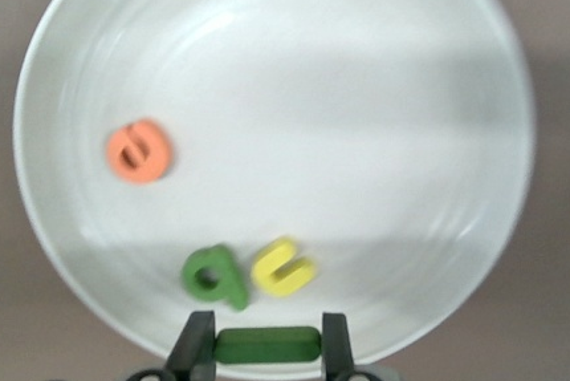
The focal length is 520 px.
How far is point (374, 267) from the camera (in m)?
0.234
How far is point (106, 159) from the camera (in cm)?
21.7
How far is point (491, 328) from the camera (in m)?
0.252
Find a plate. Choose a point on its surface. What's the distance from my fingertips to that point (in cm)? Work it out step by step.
Where the fingertips would meet: pixel (270, 344), depth ≈ 16.4 cm
Plate: pixel (302, 35), depth ≈ 20.4 cm
Forward = object depth - fingertip depth = 20.4 - 16.4 = 4.0 cm
Right of the fingertips ≈ 1.0 cm
Down from the fingertips ≈ -10.8 cm
Total distance = √(forward² + right² + down²) = √(4.0² + 1.0² + (-10.8)²) = 11.6 cm
